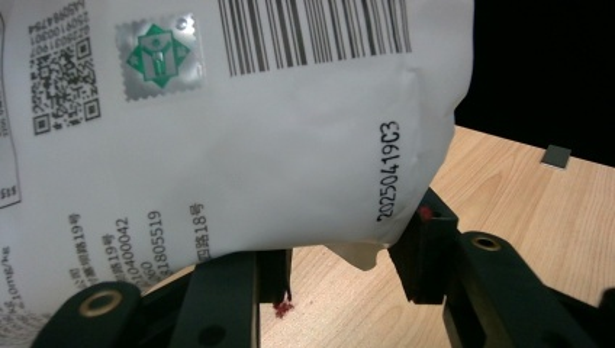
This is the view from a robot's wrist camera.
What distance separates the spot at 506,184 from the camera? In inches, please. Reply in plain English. In this image, the depth of the spot at 506,184 is roughly 11.5 in.
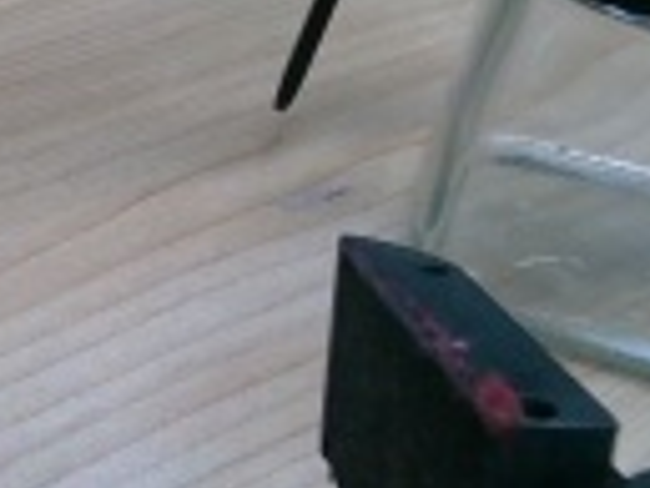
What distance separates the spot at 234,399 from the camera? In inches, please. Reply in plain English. In this image, the depth of the spot at 234,399 is roughly 7.4 in.
